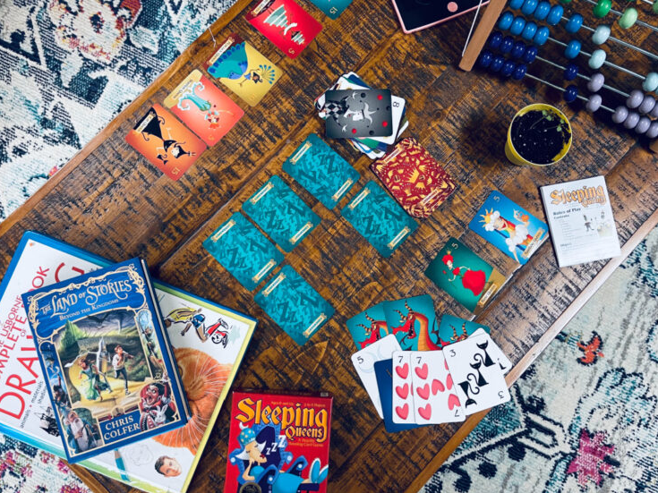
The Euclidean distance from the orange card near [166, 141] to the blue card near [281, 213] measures 0.180 m.
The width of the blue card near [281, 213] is 0.064 m.
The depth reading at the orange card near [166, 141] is 0.766 m.
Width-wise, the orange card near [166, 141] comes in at 0.066 m.
